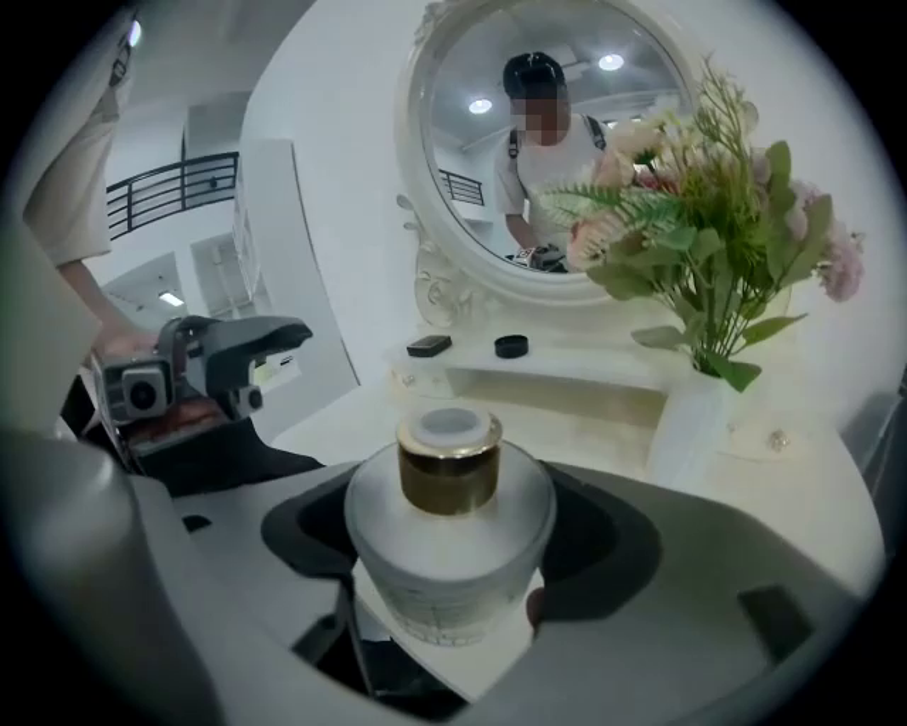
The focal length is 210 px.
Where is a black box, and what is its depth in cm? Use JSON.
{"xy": [430, 343], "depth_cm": 37.0}
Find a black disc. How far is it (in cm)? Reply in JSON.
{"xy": [512, 343], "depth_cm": 28.7}
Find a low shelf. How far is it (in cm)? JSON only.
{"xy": [566, 372], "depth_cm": 22.7}
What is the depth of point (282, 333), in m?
0.092
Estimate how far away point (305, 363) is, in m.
0.848
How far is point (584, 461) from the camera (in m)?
0.201
